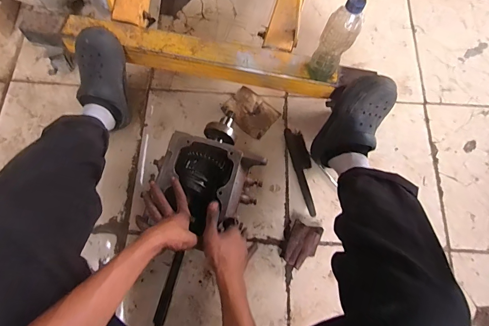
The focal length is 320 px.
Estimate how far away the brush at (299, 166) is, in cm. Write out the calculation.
Edge pixels: (286, 128), (315, 216)
Actual size across the line of sight ~ 24.5 cm
Size in pixels = sqrt((315 - 286)**2 + (216 - 128)**2) = 93 px
Depth = focal length * actual size / size in pixels = 320 * 24.5 / 93 = 84.3 cm
